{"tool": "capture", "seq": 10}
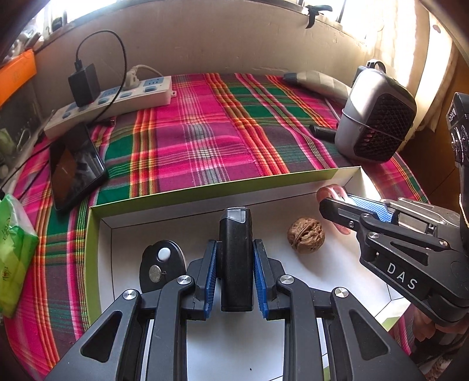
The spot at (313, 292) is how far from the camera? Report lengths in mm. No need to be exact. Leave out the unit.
70
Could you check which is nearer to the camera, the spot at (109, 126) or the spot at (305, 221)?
spot at (305, 221)
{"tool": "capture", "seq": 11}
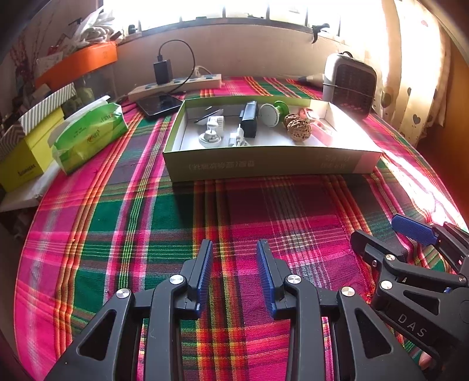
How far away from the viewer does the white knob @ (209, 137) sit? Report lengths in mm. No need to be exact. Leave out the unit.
189
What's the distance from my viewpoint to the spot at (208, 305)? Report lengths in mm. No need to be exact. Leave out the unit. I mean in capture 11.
101
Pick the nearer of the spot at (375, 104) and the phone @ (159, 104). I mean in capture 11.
phone @ (159, 104)
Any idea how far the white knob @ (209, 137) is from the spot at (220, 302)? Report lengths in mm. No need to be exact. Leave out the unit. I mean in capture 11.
161
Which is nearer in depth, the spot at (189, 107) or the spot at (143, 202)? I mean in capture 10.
spot at (143, 202)
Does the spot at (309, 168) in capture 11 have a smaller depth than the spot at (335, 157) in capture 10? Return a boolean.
true
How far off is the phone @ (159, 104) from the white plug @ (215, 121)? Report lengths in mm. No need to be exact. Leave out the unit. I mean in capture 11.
187
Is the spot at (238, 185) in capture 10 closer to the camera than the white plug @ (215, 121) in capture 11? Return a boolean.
true
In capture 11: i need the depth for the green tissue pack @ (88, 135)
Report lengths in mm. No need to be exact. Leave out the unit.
194
